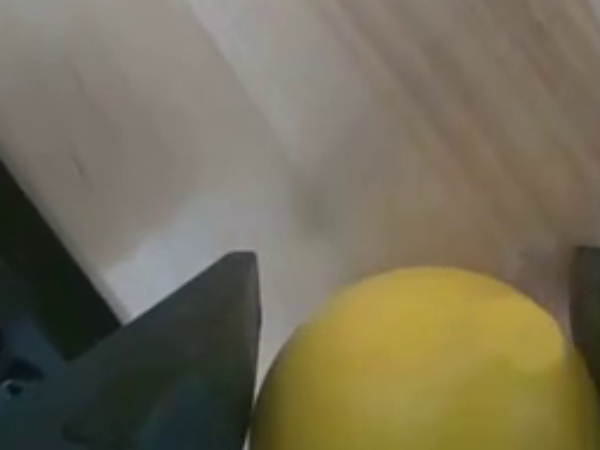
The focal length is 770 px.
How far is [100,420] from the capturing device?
2.49 inches

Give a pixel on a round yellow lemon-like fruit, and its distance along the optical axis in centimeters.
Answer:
(429,422), 8.6 centimeters

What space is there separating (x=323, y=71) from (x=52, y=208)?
0.178 feet

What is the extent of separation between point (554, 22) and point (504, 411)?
0.05 meters

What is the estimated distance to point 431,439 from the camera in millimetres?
86

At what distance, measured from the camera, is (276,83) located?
4.18 inches

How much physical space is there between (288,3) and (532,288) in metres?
0.05

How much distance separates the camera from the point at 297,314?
12.4 cm

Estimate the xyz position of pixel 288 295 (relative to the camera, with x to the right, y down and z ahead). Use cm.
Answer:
(-0.2, 1.1, 12.3)

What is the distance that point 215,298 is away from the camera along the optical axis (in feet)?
0.29

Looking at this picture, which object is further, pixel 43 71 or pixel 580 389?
pixel 43 71

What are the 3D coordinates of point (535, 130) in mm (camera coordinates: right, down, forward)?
(30, -12, 96)

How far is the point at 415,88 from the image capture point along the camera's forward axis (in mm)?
99

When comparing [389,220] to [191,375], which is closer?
[191,375]

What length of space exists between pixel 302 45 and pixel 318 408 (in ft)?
0.15

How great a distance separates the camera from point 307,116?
10.7 centimetres

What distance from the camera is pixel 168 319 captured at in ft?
0.27

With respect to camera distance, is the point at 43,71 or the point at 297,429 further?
the point at 43,71
